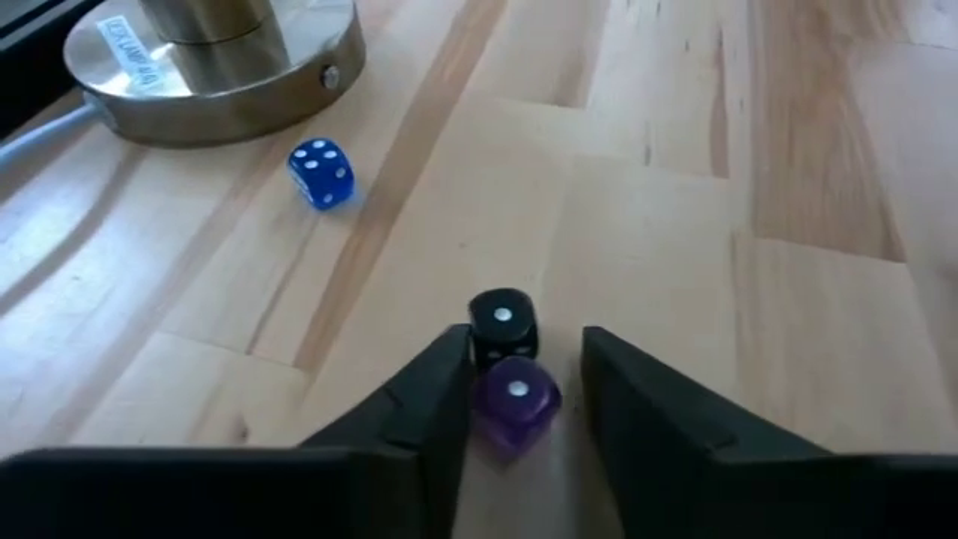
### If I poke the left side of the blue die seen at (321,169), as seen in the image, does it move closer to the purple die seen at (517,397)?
Yes

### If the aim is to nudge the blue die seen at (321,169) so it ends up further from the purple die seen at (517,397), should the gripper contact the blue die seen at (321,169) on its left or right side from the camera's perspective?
Right

